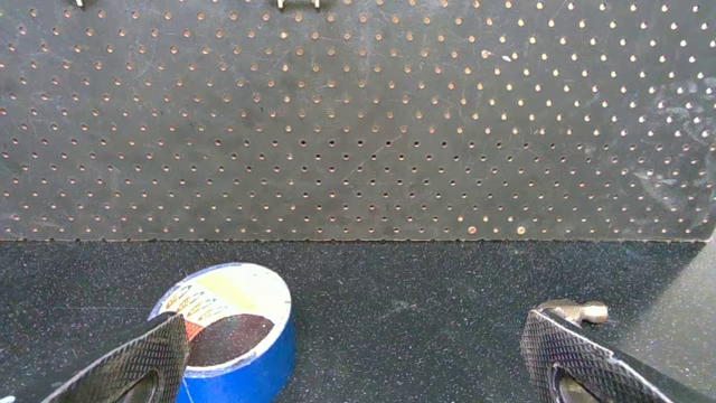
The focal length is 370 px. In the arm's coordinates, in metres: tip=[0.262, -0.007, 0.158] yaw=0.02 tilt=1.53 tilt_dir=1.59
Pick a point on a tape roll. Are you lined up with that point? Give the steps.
Tape roll: at (232, 298)
Spot straight below the gripper: below the picture
Gap right in the picture ≈ -0.092 m
Gap up in the picture ≈ 0.125 m
Picture right, in the arm's axes = (cos(yaw), sin(yaw)) = (cos(0.02), sin(0.02)) = (1.000, 0.020)
Picture up, in the arm's axes = (-sin(yaw), cos(yaw)) = (-0.020, 1.000)
Move = gap right * picture right + gap up * picture up = -0.092 * (1.000, 0.020) + 0.125 * (-0.020, 1.000) = (-0.095, 0.123) m
New position = tip + move = (0.262, -0.007) + (-0.095, 0.123) = (0.167, 0.116) m
Length of the move = sqrt((-0.095)^2 + 0.123^2) = 0.155 m
Lined up (within 0.02 m)? 0.155 >= 0.02, so no
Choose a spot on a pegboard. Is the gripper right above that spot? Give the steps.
Pegboard: at (215, 119)
Spot straight below the gripper: below the picture
Gap right in the picture ≈ -0.128 m
Gap up in the picture ≈ 0.242 m
Picture right, in the arm's axes = (cos(yaw), sin(yaw)) = (cos(0.02), sin(0.02)) = (1.000, 0.020)
Picture up, in the arm's axes = (-sin(yaw), cos(yaw)) = (-0.020, 1.000)
Move = gap right * picture right + gap up * picture up = -0.128 * (1.000, 0.020) + 0.242 * (-0.020, 1.000) = (-0.133, 0.239) m
New position = tip + move = (0.262, -0.007) + (-0.133, 0.239) = (0.129, 0.232) m
Length of the move = sqrt((-0.133)^2 + 0.239^2) = 0.274 m
Lined up (within 0.02 m)? 0.274 >= 0.02, so no
